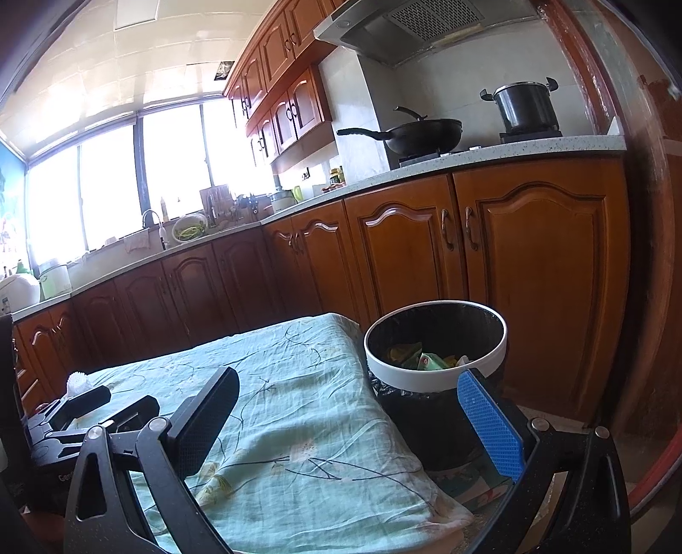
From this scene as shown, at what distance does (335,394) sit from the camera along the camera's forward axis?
0.303 metres

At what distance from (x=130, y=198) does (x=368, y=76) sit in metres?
2.077

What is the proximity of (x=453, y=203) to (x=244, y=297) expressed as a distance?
1426 mm

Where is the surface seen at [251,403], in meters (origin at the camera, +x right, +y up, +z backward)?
(-0.129, -0.151, -0.319)

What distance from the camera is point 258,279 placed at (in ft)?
5.552

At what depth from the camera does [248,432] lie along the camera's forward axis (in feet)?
0.840

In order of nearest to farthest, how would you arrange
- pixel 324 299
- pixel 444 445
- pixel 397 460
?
pixel 397 460
pixel 444 445
pixel 324 299

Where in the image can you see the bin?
[435, 367]

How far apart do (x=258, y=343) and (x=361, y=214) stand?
23.40 inches

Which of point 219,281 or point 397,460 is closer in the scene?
point 397,460

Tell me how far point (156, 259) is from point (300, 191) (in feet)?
3.296

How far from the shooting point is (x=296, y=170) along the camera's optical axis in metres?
2.127

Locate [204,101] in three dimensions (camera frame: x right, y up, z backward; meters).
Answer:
(-1.388, 1.864, -1.774)

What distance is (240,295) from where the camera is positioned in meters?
1.628

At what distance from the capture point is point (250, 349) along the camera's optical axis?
48.9cm

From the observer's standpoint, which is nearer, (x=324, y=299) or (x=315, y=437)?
(x=315, y=437)

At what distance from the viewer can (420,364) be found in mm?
340

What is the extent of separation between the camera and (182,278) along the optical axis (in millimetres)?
1390
